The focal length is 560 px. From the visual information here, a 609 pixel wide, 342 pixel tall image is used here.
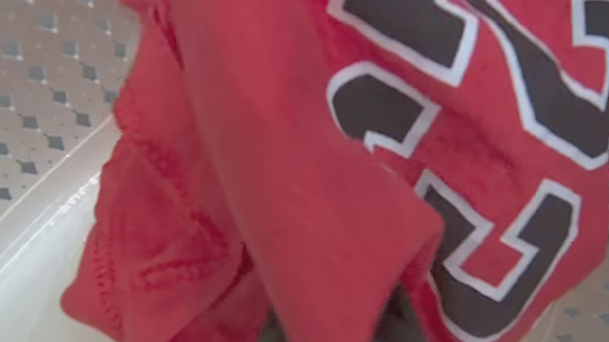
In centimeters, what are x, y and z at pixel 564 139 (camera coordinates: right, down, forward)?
(5.0, -0.6, 10.2)

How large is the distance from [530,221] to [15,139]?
16.8cm

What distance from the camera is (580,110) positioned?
0.344 feet

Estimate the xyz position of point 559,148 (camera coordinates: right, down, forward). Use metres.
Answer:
(0.049, -0.004, 0.101)

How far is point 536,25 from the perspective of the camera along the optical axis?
0.359ft

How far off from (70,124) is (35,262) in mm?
55

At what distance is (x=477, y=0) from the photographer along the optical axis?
0.110 m

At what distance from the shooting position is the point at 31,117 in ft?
0.626

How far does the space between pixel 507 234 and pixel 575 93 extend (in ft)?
0.105

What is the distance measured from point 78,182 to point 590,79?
18.4 cm

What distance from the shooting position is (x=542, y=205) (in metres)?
0.101

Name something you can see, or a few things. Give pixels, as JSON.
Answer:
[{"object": "jersey", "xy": [264, 89]}]

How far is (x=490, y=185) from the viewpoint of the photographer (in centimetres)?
10.0

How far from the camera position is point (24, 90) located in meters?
0.180

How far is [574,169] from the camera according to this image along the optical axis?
0.336 ft
